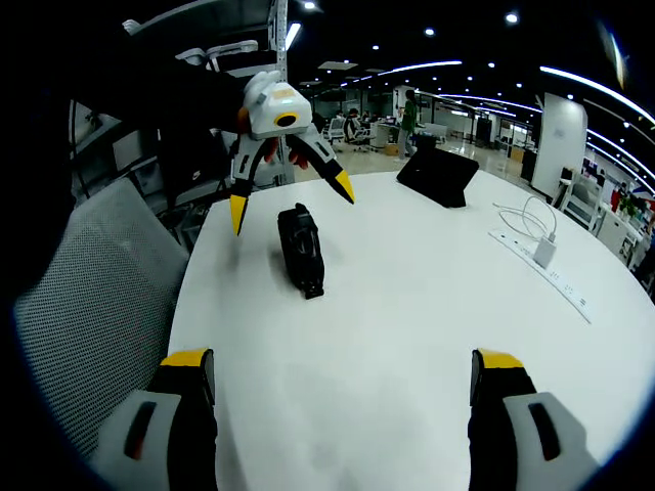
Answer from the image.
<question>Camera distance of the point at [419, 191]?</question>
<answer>roughly 55.0 centimetres</answer>
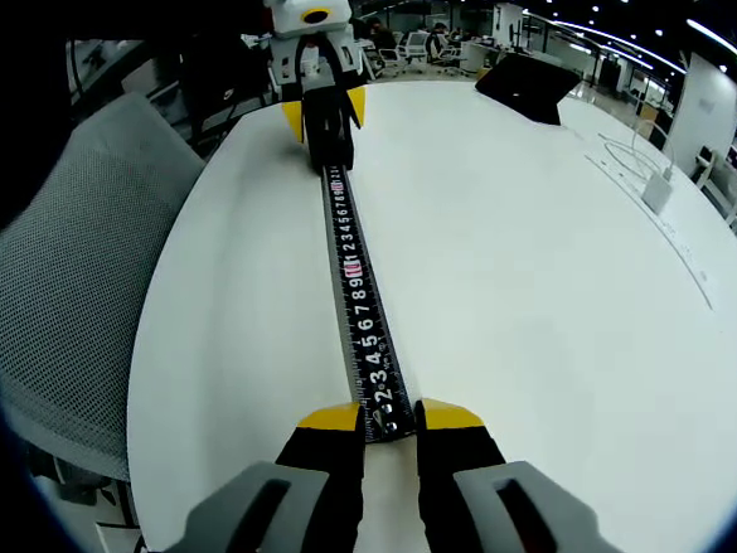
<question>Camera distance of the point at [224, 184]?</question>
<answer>roughly 28.8 centimetres</answer>
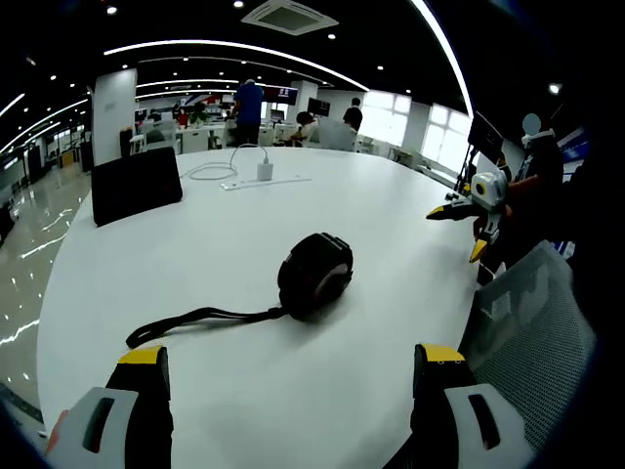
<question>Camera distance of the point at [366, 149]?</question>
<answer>roughly 519.2 centimetres</answer>
